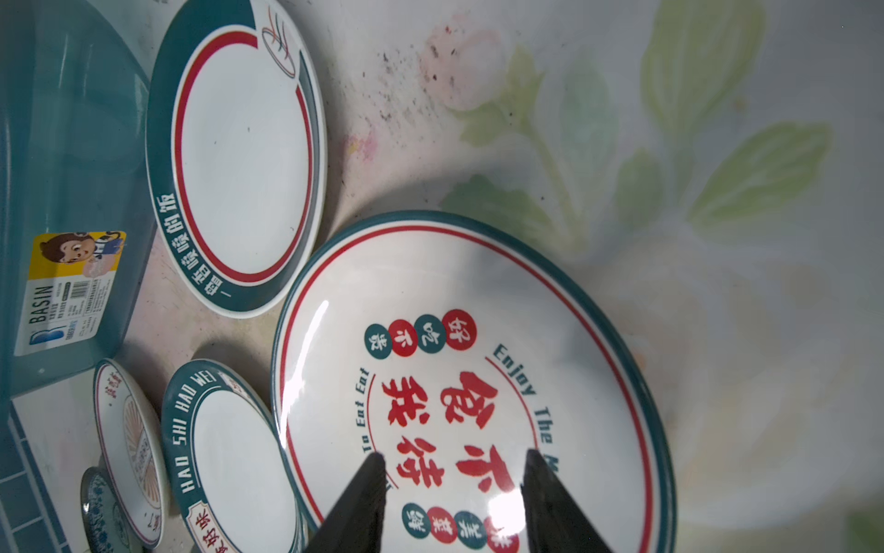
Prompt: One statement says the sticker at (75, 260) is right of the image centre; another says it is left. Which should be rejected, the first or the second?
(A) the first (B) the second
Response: (A)

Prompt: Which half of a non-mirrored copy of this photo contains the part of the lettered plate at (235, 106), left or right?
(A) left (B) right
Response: (A)

